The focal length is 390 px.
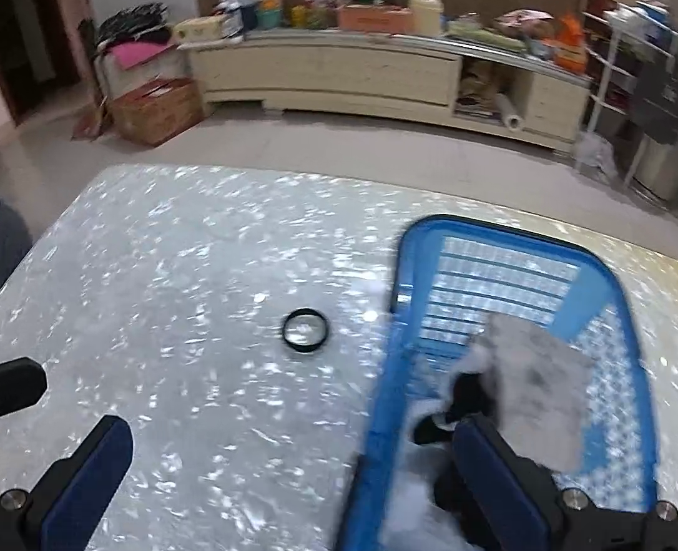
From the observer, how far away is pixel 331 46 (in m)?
1.347

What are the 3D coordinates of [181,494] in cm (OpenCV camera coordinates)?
(-12.0, 17.0, 24.4)

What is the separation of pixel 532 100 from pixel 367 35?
72.8 centimetres

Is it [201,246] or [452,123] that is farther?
[452,123]

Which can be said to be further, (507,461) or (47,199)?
(47,199)

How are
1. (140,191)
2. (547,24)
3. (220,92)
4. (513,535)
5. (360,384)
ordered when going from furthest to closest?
1. (220,92)
2. (547,24)
3. (140,191)
4. (360,384)
5. (513,535)

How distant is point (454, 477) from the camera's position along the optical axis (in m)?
0.172

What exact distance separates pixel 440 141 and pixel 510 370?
58.48 inches

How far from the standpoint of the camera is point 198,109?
159.0cm

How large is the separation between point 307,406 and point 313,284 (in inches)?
5.24

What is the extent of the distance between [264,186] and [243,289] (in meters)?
0.185

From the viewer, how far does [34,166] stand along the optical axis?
4.966 ft

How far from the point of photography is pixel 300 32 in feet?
4.290

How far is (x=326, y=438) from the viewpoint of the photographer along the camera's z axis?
0.933 feet

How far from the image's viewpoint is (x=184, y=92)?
147.8 centimetres

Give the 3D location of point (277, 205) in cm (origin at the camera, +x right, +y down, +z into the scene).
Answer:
(-7.7, -9.0, 48.1)

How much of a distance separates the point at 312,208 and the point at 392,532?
0.382m

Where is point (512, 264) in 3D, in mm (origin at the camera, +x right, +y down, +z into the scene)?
(134, -10, 273)

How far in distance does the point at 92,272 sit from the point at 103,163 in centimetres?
136.6

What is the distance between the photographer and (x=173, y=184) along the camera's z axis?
0.517m

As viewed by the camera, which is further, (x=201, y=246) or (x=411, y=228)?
(x=201, y=246)

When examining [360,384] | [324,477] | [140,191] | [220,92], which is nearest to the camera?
[324,477]

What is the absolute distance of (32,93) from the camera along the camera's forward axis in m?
2.441
